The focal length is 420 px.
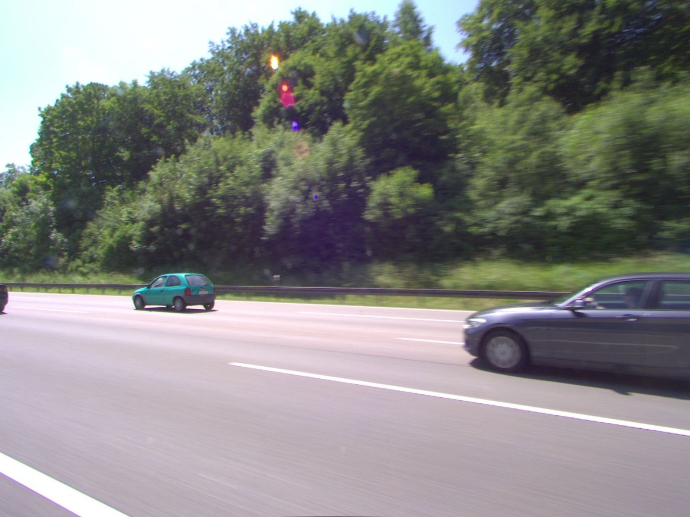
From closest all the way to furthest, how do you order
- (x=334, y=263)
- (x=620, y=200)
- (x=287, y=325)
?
(x=287, y=325) < (x=620, y=200) < (x=334, y=263)

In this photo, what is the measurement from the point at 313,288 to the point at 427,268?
666 cm

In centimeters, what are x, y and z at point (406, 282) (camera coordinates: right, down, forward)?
(316, 120, 2197)

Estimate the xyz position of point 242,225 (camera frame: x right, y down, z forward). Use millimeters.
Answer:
(-7150, -2163, 29297)

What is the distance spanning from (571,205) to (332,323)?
47.4 feet

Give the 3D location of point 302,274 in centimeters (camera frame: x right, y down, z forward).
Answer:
(-276, 101, 2714)

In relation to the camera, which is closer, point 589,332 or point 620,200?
point 589,332

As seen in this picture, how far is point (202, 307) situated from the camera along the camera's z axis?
14963 millimetres

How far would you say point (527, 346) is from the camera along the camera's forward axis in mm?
5965

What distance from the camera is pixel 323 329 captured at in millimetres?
10812

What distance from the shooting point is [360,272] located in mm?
24368

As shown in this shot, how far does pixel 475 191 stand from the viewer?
26979 mm

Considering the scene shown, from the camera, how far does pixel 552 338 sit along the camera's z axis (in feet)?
19.1

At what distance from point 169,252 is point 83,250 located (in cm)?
1463

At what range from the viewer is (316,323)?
1214 centimetres

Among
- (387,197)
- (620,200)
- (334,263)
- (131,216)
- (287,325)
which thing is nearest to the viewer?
(287,325)

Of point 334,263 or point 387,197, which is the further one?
point 334,263

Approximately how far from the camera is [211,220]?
31197mm

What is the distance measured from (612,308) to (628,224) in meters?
16.3

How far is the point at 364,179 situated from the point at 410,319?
649 inches

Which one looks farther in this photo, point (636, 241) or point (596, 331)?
point (636, 241)

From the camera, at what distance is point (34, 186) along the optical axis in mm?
58349

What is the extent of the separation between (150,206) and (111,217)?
7.60 meters
